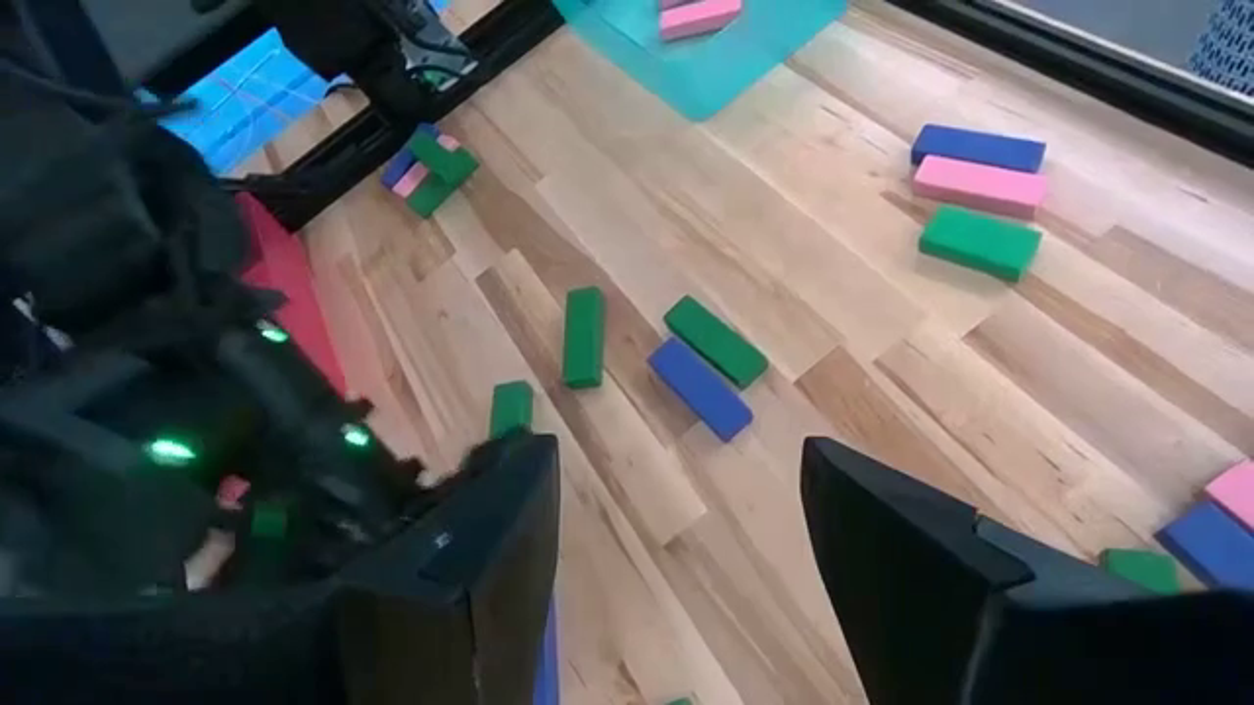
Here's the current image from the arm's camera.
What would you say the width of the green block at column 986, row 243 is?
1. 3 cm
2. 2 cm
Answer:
1
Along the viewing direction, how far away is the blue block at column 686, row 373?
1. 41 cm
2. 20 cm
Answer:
1
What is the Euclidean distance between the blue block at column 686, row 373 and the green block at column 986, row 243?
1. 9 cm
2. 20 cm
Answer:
2
